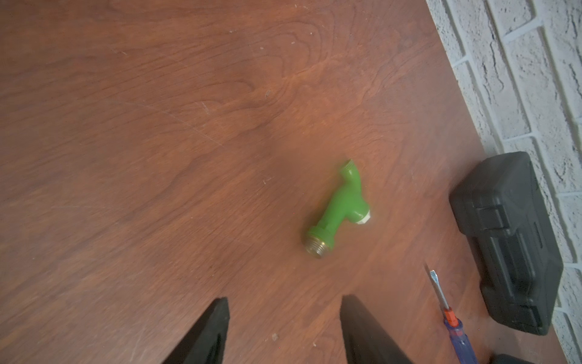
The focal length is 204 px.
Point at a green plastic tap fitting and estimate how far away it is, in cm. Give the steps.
Pixel: (337, 207)
Edges: (322, 255), (361, 182)
Span in pixels = sqrt((361 - 322)**2 + (255 - 182)**2) = 83 px
Real span ~ 8.8 cm
Depth = focal length * real span / span in pixels = 204 * 8.8 / 83 = 21.6 cm
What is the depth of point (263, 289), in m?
0.181
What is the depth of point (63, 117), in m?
0.133
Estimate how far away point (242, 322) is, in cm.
17.0
